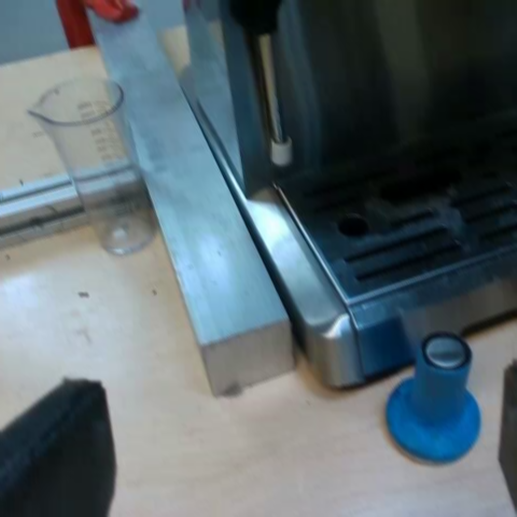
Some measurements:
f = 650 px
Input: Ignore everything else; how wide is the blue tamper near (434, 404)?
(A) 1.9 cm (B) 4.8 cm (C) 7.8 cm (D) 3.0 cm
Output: (B) 4.8 cm
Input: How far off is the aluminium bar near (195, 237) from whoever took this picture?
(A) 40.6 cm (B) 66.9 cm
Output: (A) 40.6 cm
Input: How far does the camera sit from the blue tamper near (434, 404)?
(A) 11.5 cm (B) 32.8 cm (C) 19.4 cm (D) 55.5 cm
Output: (B) 32.8 cm
